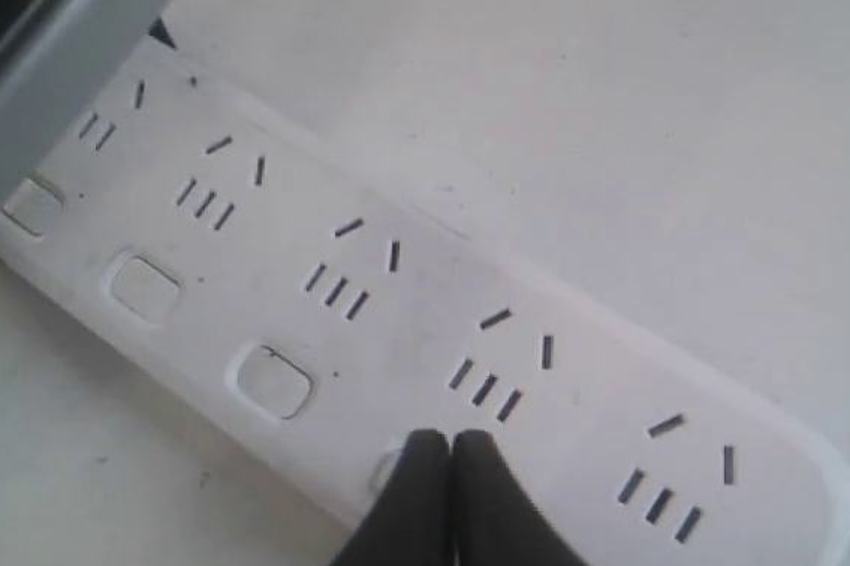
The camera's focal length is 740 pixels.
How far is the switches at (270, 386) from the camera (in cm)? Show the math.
Real span ~ 1.1 cm
Opposite edges: (258, 403), (289, 362)
Span in pixels = sqrt((289 - 258)**2 + (403 - 362)**2) = 51 px
Distance = focal length * real span / span in pixels = 740 * 1.1 / 51 = 16.0 cm
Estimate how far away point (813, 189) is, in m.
0.183
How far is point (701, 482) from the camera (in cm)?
14.1
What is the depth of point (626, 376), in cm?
15.0
